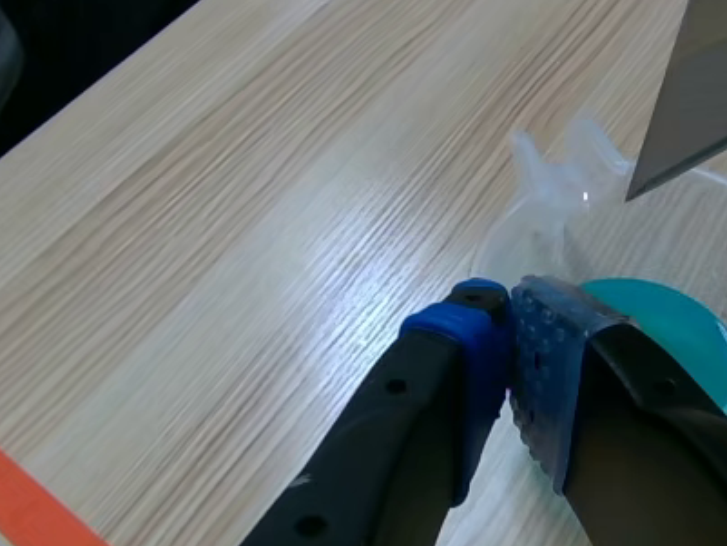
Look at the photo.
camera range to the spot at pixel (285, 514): 0.066 meters
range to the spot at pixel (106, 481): 0.281 meters
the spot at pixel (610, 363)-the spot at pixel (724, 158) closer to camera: the spot at pixel (610, 363)
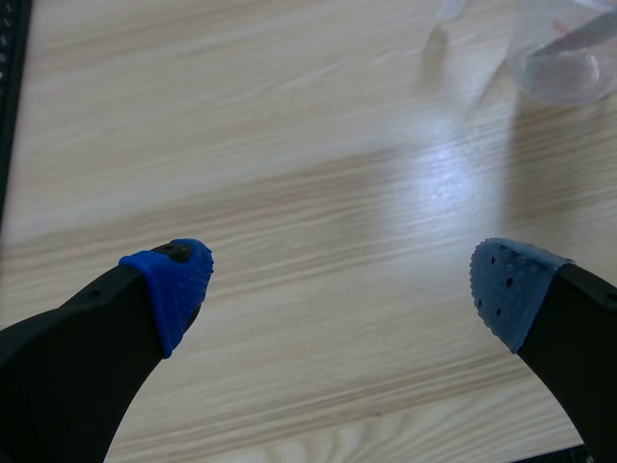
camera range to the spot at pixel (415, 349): 0.218 meters
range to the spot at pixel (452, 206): 0.245 meters
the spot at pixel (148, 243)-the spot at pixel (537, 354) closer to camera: the spot at pixel (537, 354)
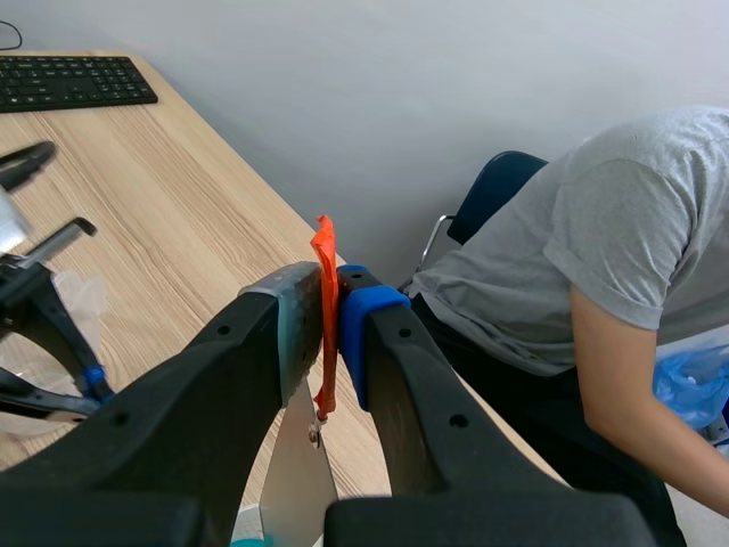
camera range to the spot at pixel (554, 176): 0.688 meters
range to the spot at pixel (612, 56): 0.824 meters
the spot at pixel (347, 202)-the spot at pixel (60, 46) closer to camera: the spot at pixel (60, 46)
